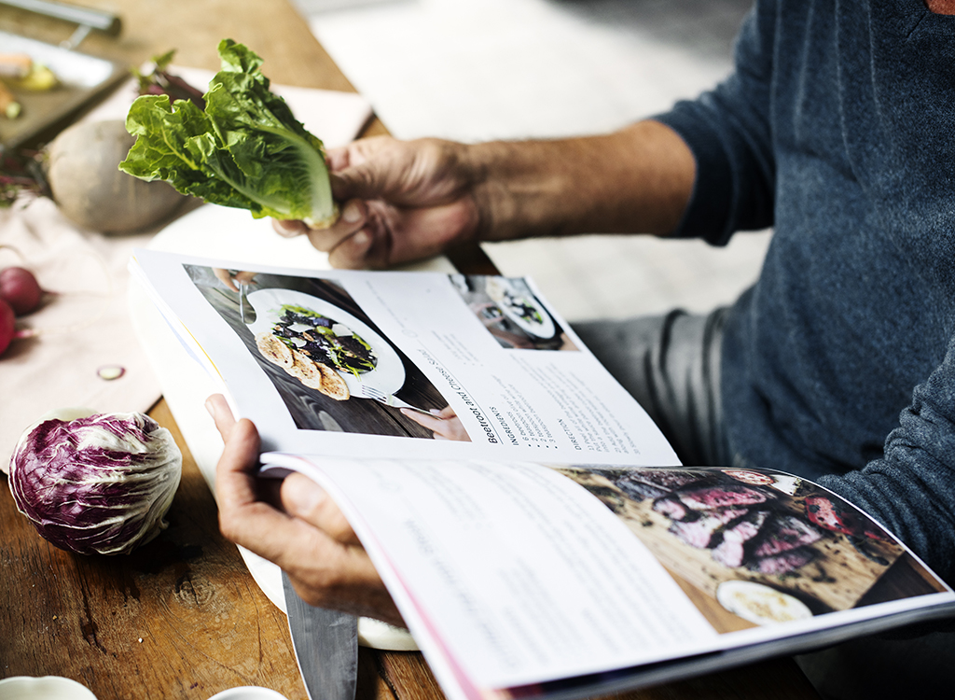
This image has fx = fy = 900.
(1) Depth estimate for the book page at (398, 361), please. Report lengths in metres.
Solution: About 0.476 metres.
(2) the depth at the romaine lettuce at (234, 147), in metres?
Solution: Roughly 0.501 metres from the viewpoint.
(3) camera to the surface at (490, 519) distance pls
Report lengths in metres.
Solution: I'd estimate 0.351 metres.
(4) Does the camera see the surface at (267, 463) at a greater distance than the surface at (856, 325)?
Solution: nope
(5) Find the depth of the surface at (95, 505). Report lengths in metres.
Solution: Approximately 0.410 metres.
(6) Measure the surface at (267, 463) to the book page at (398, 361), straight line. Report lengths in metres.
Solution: I'd say 0.106 metres.
